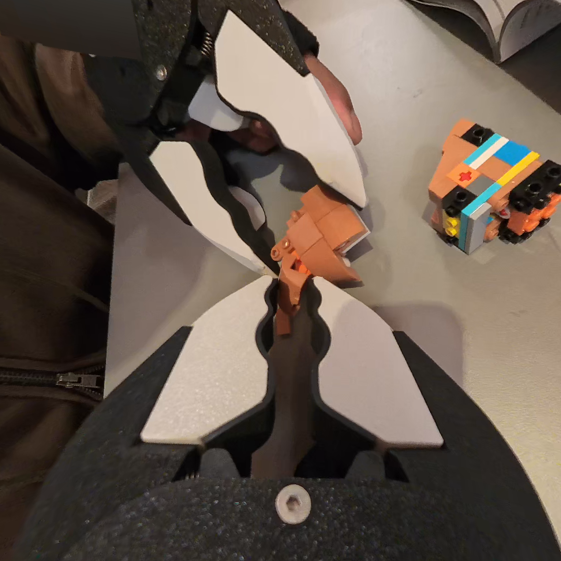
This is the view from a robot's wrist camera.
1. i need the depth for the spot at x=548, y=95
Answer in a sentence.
From the viewpoint of this photo, the spot at x=548, y=95 is 14.5 cm away.
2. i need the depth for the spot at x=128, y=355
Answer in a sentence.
From the viewpoint of this photo, the spot at x=128, y=355 is 22.7 cm away.
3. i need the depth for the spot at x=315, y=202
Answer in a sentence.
From the viewpoint of this photo, the spot at x=315, y=202 is 14.1 cm away.
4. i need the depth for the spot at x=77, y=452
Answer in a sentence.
From the viewpoint of this photo, the spot at x=77, y=452 is 6.0 cm away.
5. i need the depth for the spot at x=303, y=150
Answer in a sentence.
From the viewpoint of this photo, the spot at x=303, y=150 is 12.6 cm away.
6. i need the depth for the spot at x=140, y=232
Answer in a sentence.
From the viewpoint of this photo, the spot at x=140, y=232 is 27.4 cm away.
